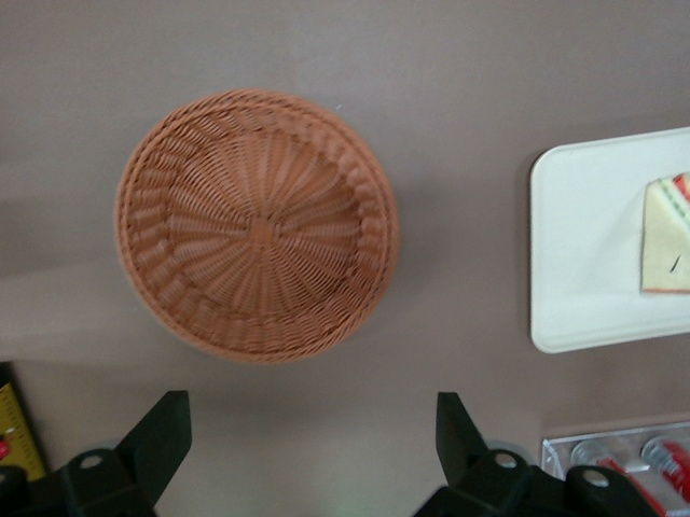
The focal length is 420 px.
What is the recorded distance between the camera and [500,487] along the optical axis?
0.093 m

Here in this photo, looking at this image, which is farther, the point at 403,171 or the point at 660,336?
the point at 660,336

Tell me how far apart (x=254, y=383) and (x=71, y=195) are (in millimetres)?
314

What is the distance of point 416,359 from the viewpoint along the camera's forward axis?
55.5 centimetres

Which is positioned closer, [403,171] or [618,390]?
[403,171]

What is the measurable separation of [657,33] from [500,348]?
1.299 ft

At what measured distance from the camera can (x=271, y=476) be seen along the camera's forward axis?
0.603 metres

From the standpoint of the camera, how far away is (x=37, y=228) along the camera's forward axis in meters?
0.476

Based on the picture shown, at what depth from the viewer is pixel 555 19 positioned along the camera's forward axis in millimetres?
437

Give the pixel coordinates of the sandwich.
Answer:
[667, 235]

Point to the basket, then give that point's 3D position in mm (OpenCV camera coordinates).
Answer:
(258, 225), at (-102, -44, 475)

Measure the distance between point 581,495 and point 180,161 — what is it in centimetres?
44.7

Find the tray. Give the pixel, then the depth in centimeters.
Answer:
[587,242], 51.4 centimeters

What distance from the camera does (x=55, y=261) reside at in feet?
1.603

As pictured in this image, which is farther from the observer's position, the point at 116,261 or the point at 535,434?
the point at 535,434

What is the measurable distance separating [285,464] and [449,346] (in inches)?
11.43

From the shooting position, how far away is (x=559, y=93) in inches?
18.09

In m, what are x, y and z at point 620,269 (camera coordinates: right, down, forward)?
(0.346, 0.007, 0.528)

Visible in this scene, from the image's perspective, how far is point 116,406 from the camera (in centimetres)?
55.3

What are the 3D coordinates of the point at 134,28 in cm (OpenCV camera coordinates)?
(-21.6, -23.9, 42.0)
